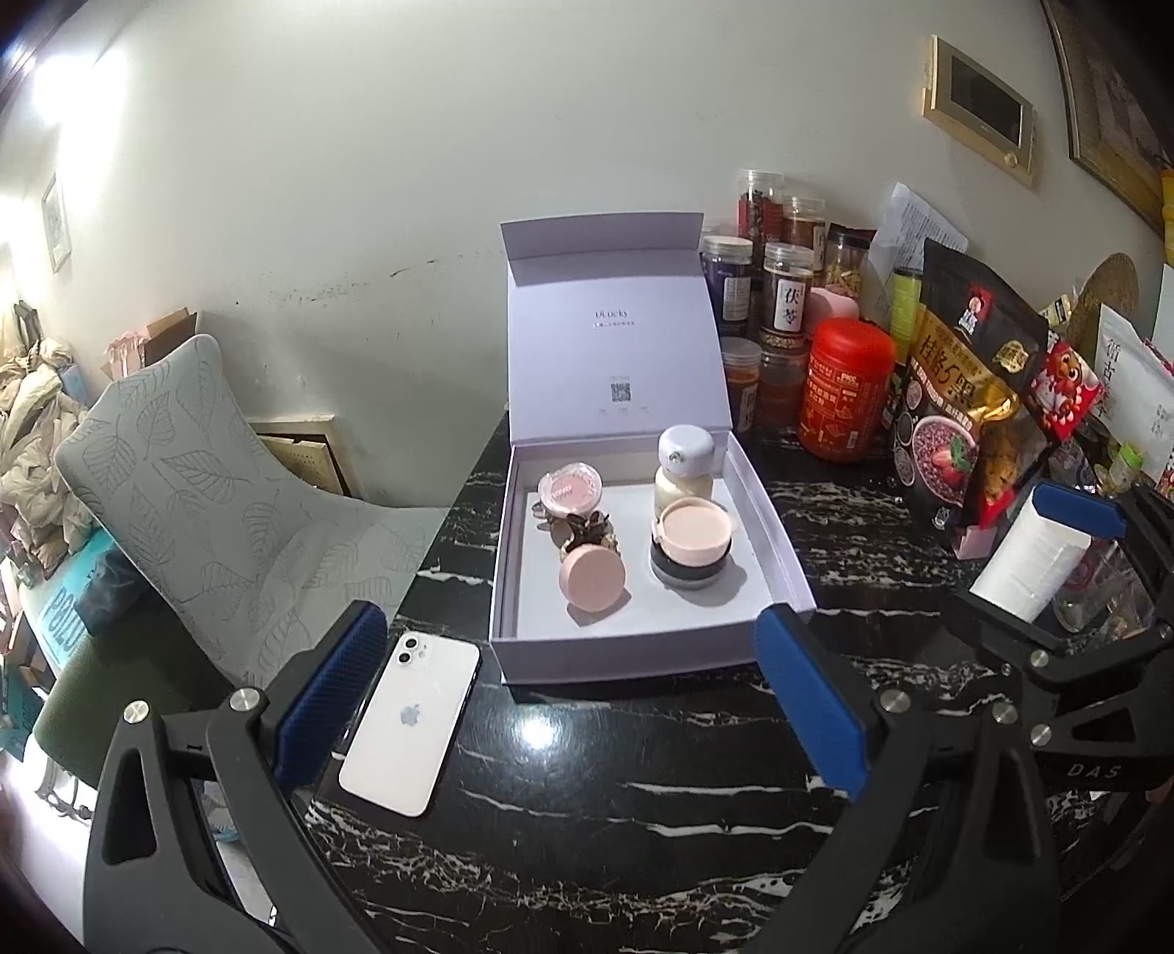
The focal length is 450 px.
Which side of the grey chair at (x=198, y=500) needs a block so the brown hair clip at (x=584, y=527) can't slide sideways into it, left or right, from the camera's view? -> right
If this photo were mirrored horizontally, which would appear on the right, the pink round compact at (x=591, y=578) or the grey chair at (x=198, y=500)? -> the grey chair
Sweeping sideways from the photo's centre, which direction gets you to the red canister at (x=844, y=388) before you hit the edge, right or left? -> right
If objects were handed over in order from the top of the image to the bottom, which of the red canister at (x=844, y=388) or the pink-lidded dark jar at (x=691, y=539) would be handed over first? -> the red canister
